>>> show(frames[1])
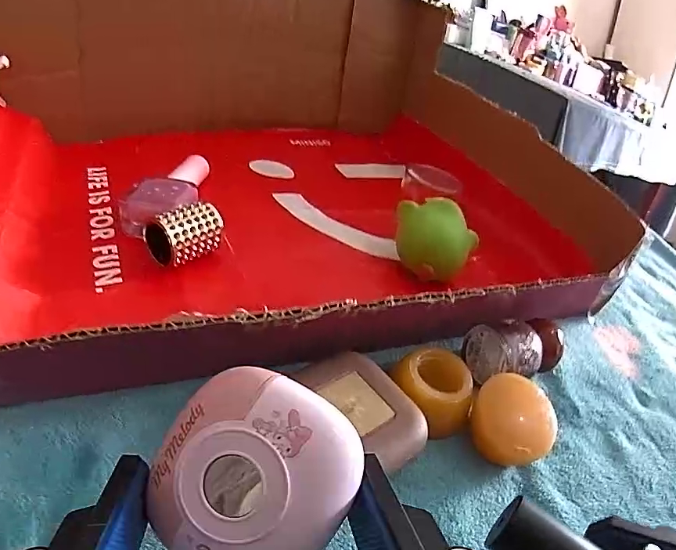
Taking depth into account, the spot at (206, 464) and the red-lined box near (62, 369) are 7 cm apart.
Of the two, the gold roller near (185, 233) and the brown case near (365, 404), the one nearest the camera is the brown case.
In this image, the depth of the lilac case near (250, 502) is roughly 9 cm.
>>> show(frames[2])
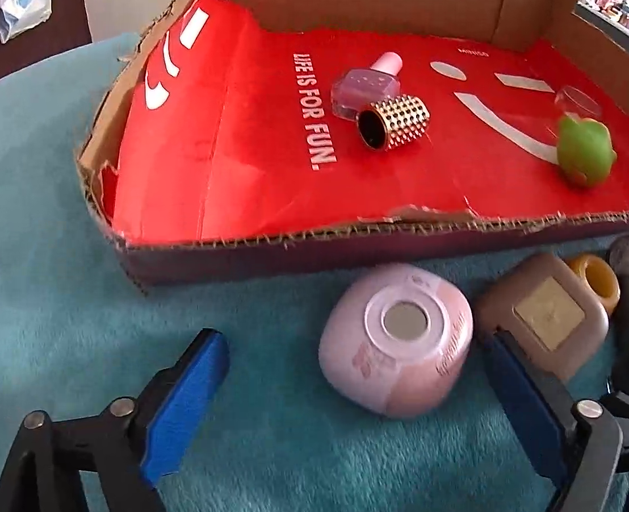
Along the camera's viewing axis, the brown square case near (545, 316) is 11 cm out.
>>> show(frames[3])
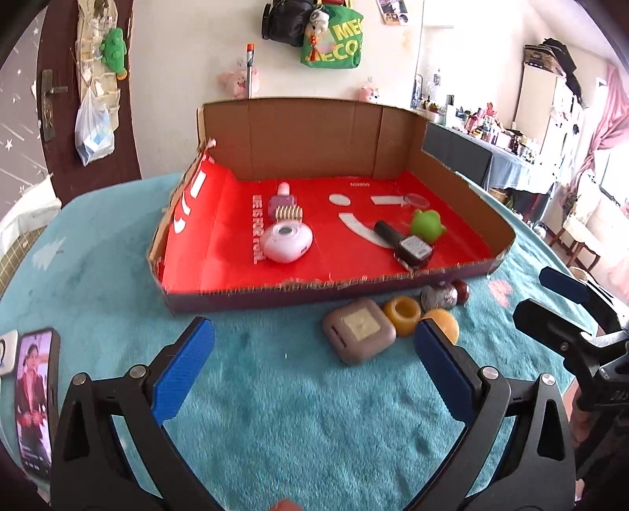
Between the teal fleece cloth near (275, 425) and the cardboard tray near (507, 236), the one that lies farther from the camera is the cardboard tray.
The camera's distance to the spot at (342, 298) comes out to 20 cm.
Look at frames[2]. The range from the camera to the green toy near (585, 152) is 16 cm.
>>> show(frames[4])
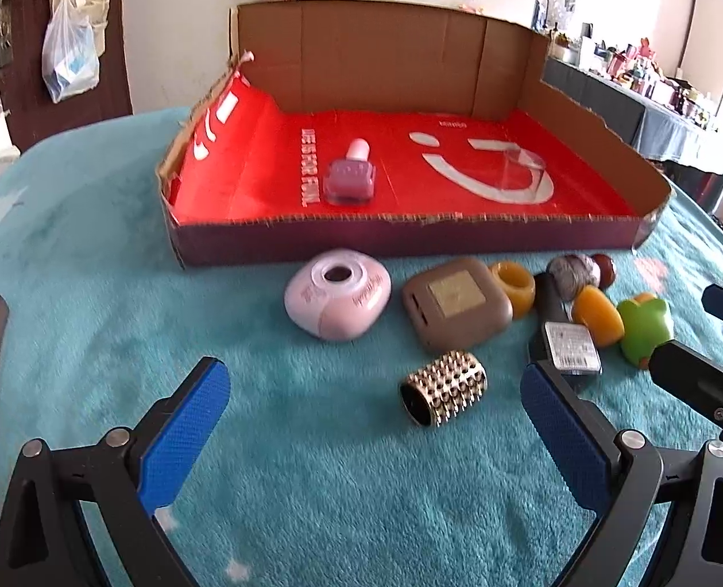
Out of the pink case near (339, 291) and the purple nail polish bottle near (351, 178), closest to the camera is the pink case.
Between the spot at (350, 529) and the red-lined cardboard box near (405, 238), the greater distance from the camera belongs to the red-lined cardboard box near (405, 238).
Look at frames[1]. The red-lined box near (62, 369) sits 13 cm from the camera.
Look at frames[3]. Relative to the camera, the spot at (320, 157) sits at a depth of 38 cm.
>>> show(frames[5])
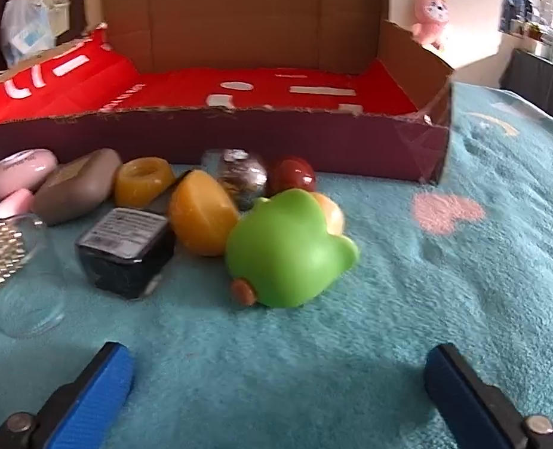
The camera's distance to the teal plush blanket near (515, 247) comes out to 16 cm.
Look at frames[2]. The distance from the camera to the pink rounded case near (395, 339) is 10 cm.
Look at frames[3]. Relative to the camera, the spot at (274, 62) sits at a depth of 101 cm.
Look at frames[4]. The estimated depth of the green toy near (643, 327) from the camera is 16 cm.
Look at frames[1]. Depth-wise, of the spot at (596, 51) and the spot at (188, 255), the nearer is the spot at (188, 255).
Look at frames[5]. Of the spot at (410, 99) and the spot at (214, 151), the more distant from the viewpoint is the spot at (410, 99).
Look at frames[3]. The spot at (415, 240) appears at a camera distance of 25 cm.
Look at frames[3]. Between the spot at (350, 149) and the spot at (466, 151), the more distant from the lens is the spot at (466, 151).
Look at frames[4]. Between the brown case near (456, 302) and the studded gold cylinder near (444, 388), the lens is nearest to the studded gold cylinder.
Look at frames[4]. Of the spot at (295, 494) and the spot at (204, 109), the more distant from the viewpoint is the spot at (204, 109).
